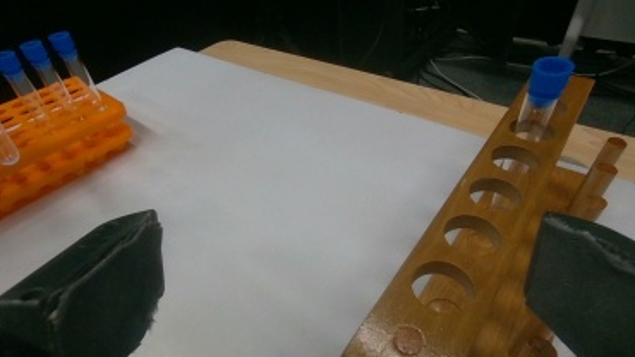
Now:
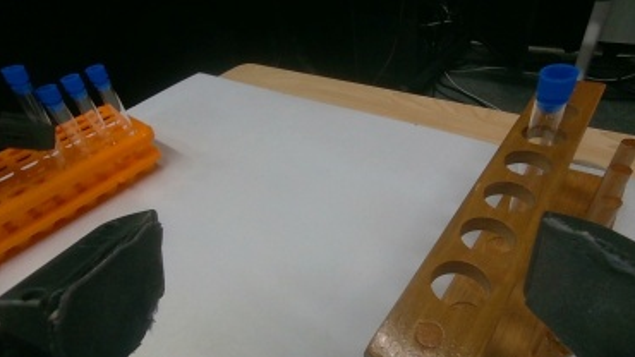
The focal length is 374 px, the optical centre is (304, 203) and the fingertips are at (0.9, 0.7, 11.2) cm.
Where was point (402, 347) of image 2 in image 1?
[380, 354]
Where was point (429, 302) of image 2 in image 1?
[410, 306]
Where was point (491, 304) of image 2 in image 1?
[474, 308]
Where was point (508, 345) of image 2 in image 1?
[485, 345]
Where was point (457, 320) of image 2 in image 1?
[438, 325]
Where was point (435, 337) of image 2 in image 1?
[415, 343]
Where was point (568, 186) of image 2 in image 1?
[552, 183]
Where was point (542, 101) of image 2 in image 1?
[533, 95]
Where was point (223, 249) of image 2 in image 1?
[199, 237]
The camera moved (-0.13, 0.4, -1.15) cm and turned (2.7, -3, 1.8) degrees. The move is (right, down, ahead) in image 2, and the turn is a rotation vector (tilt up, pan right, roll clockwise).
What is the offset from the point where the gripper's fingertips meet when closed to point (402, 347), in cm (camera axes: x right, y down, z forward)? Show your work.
Same point in image 1: (380, 354)
Lens distortion: small
Without the rotation = (380, 354) rotated by (-2.7, 3, -1.8) degrees = (408, 374)
Shift in y = 374 − 347 = 27 px
Pixels from centre = 374 − 203 = 171 px
Depth = (focal length × move down − pixels from centre × move ahead) ÷ shift = (374 × 0.4 − 171 × (-1.15)) ÷ 27 = (149.6 − (-196.65)) ÷ 27 = 346.25 ÷ 27 = 12.8 cm
Right of the camera = (x − centre x) × depth ÷ focal length = (402 − 304) × 12.8 ÷ 374 = 3.4 cm
Down from the camera = (y − centre y) × depth ÷ focal length = (347 − 203) × 12.8 ÷ 374 = 4.9 cm
From the fingertips = (right, down, depth) − fingertips = (3.4, 4.9, 12.8) − (0.9, 0.7, 11.2) = (2.5, 4.2, 1.6) cm
Between the fingers? no
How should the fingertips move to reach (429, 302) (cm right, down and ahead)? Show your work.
Same point in image 1: (410, 306)
Lens distortion: small
Without the rotation = (410, 306) rotated by (-2.7, 3, -1.8) degrees = (437, 323)
Shift in y = 323 − 302 = 21 px
Pixels from centre = 323 − 203 = 120 px
Depth = (focal length × move down − pixels from centre × move ahead) ÷ shift = (374 × 0.4 − 120 × (-1.15)) ÷ 21 = (149.6 − (-138)) ÷ 21 = 287.6 ÷ 21 = 13.7 cm
Right of the camera = (x − centre x) × depth ÷ focal length = (429 − 304) × 13.7 ÷ 374 = 4.6 cm
Down from the camera = (y − centre y) × depth ÷ focal length = (302 − 203) × 13.7 ÷ 374 = 3.6 cm
From the fingertips = (right, down, depth) − fingertips = (4.6, 3.6, 13.7) − (0.9, 0.7, 11.2) = (3.7, 2.9, 2.5) cm
Between the fingers? no
